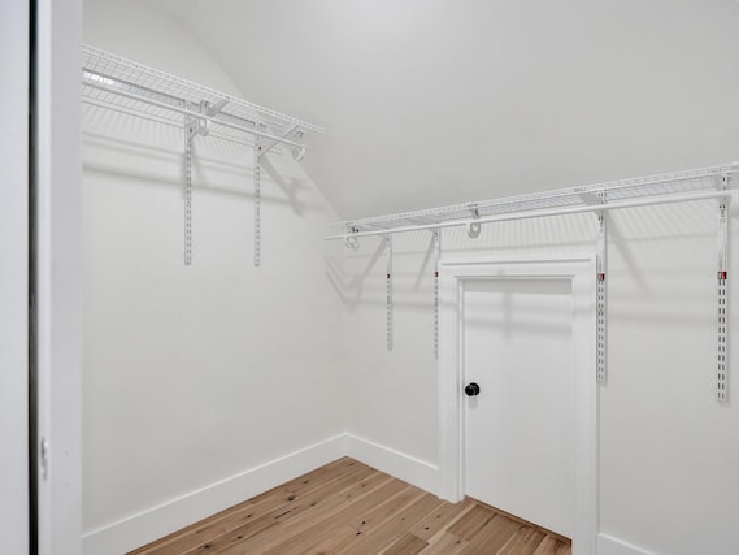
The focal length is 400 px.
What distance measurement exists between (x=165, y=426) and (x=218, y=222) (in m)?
1.21

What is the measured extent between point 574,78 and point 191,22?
84.2 inches

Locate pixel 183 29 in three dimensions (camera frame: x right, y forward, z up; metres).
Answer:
(-1.10, 2.41, 1.48)

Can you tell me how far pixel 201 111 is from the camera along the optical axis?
2147mm

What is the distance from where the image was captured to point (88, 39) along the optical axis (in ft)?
6.64

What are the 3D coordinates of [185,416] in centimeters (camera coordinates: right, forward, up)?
(-106, 234, -80)

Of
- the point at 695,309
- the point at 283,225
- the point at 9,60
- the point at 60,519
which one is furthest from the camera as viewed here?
the point at 283,225

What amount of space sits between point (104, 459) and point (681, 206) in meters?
3.00

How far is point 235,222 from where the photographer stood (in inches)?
101

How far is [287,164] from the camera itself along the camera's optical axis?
2.86 metres

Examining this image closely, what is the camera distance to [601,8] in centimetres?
145

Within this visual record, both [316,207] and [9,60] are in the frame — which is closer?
[9,60]

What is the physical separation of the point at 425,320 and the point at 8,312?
91.0 inches

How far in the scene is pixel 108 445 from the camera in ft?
6.75

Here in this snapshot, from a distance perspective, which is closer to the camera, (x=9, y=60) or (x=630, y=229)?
(x=9, y=60)

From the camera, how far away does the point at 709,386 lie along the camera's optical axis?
5.59 feet

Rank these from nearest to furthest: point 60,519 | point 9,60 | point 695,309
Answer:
point 60,519 → point 9,60 → point 695,309

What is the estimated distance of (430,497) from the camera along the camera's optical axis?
262 cm

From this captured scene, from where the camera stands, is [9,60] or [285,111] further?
[285,111]

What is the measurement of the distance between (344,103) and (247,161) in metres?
0.77

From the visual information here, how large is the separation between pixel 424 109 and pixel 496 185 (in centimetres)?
58

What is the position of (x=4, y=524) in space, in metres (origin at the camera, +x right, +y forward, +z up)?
(-0.59, 0.66, -0.40)

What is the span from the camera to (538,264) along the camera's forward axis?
2.22 metres
